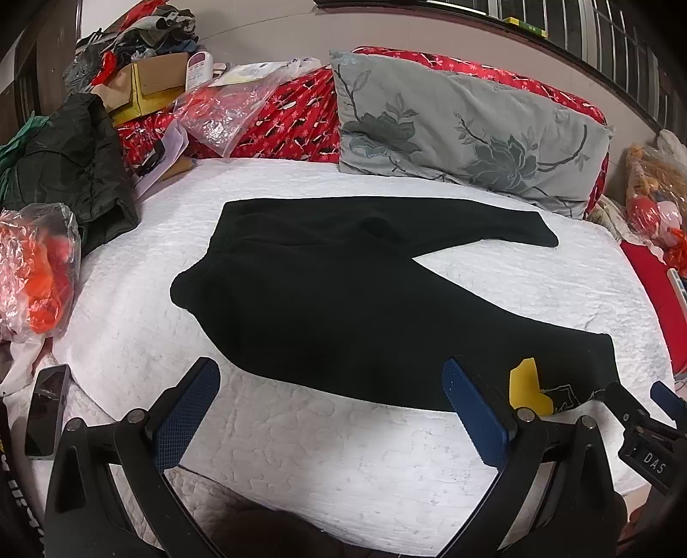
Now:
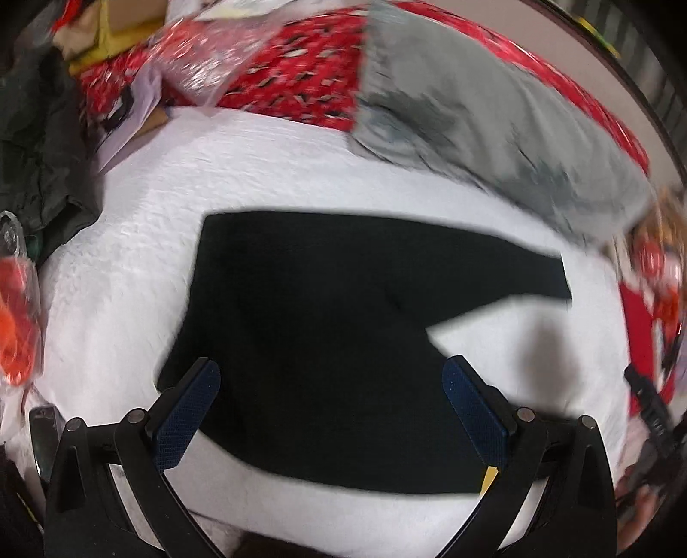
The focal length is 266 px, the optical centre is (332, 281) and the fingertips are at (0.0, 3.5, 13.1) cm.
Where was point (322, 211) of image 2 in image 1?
[317, 197]
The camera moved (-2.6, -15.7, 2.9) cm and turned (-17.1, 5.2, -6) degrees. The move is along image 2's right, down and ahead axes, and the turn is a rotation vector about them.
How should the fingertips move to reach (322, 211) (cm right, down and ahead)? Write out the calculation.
In image 1: (317, 197)
Lens distortion: small
Corrected for the turn = (317, 197) rotated by (17.1, -5.2, 6) degrees = (303, 93)
Shift in y = 93 − 211 = -118 px
Pixels from centre = 93 − 281 = -188 px
Depth = (focal length × move down − pixels from centre × move ahead) ÷ shift = (266 × (-15.7) − (-188) × 2.9) ÷ (-118) = (-4176.2 − (-545.2)) ÷ (-118) = -3631 ÷ (-118) = 30.8 cm
Right of the camera ≈ -1.2 cm
Down from the camera ≈ -8.3 cm
From the fingertips = (right, down, depth) − fingertips = (-1.2, -8.3, 30.8) − (0.0, 3.5, 13.1) = (-1.2, -11.8, 17.7) cm
Would the fingertips close on that exact spot? no
